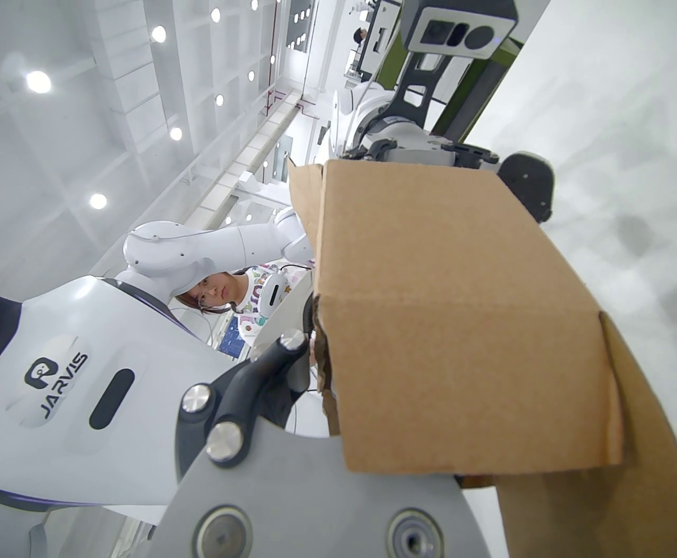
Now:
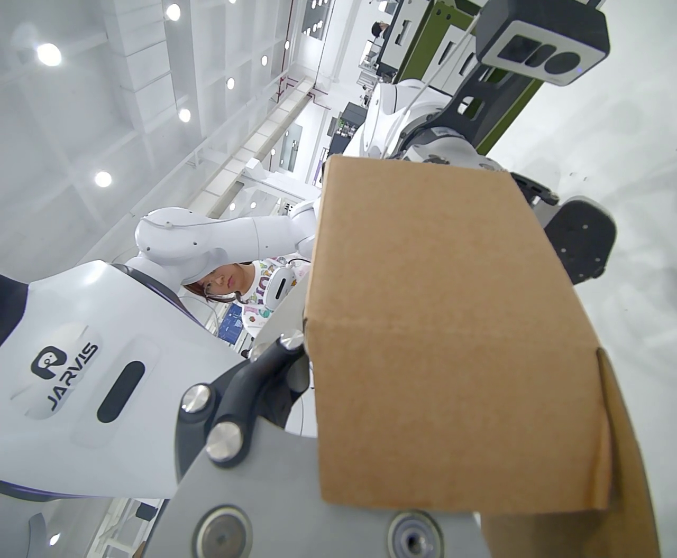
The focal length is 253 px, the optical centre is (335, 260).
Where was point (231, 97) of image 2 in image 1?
[221, 113]
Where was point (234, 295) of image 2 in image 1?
[229, 305]
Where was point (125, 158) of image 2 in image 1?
[119, 179]
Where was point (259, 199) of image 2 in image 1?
[255, 211]
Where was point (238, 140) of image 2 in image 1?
[230, 154]
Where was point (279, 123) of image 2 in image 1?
[270, 136]
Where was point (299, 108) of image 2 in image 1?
[288, 120]
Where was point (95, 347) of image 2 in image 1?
[85, 357]
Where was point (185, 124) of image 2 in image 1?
[177, 143]
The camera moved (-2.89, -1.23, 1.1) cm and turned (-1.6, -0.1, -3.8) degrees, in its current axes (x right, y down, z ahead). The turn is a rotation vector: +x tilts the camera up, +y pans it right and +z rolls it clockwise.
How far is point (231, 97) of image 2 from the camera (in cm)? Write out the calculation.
Same point in image 1: (221, 113)
Lens distortion: small
Corrected for the turn = (221, 113) rotated by (1.6, 0.1, 3.8) degrees = (230, 96)
Shift in x = 230 - 231 = -1 px, too small to triangulate
Estimated depth ~ 481.5 cm
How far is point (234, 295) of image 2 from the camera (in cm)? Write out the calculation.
Same point in image 1: (229, 305)
Lens distortion: small
Corrected for the turn = (229, 305) rotated by (1.6, 0.1, 3.8) degrees = (227, 291)
Shift in x = 227 - 234 = -7 px, too small to triangulate
Estimated depth ~ 87.9 cm
